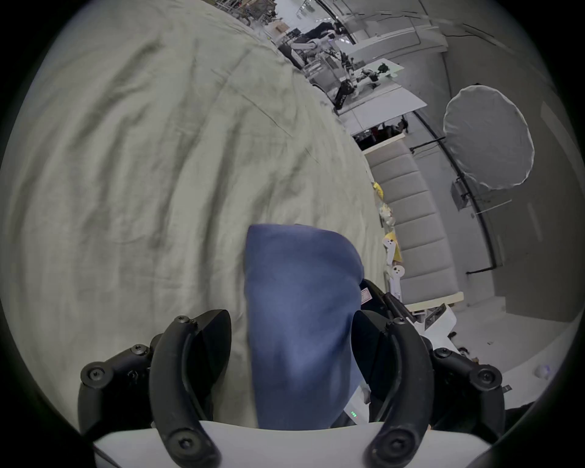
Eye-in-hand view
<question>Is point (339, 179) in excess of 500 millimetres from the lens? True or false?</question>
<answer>false</answer>
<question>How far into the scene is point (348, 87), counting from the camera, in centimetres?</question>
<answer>Around 197.4 centimetres.</answer>
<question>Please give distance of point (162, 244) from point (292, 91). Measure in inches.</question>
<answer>17.9 inches or so.</answer>
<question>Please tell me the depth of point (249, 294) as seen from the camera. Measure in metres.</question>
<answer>Depth: 0.117 metres.</answer>
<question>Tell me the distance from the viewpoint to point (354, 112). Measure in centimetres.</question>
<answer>It's roughly 267.9 centimetres from the lens.</answer>
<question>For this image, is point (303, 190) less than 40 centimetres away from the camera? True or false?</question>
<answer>true</answer>
